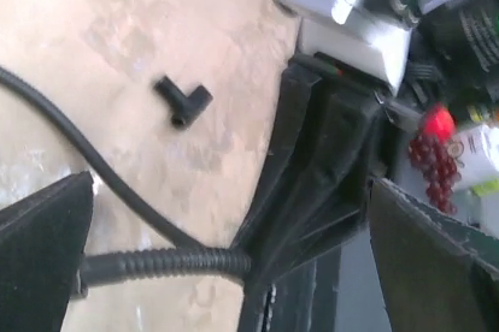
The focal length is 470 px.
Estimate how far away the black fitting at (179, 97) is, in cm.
54.0
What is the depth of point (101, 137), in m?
0.484
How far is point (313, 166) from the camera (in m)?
0.248
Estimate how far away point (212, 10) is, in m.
0.685
